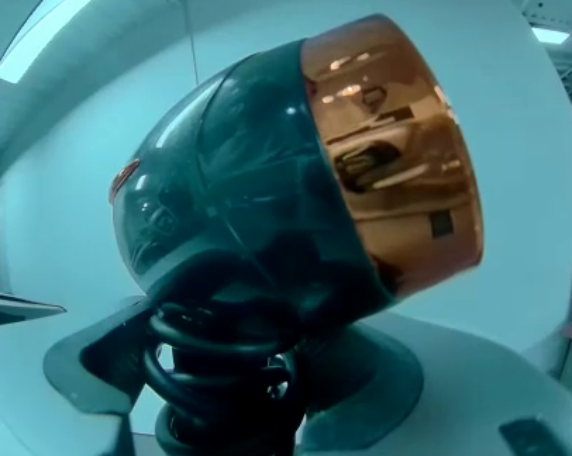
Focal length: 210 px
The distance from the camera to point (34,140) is 101.1 centimeters.
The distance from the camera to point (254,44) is 74.5 centimeters.
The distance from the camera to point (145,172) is 5.6 centimeters.
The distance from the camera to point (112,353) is 4.9 centimeters.
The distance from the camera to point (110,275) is 94.4 centimeters.
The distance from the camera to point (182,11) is 75.6 centimeters.
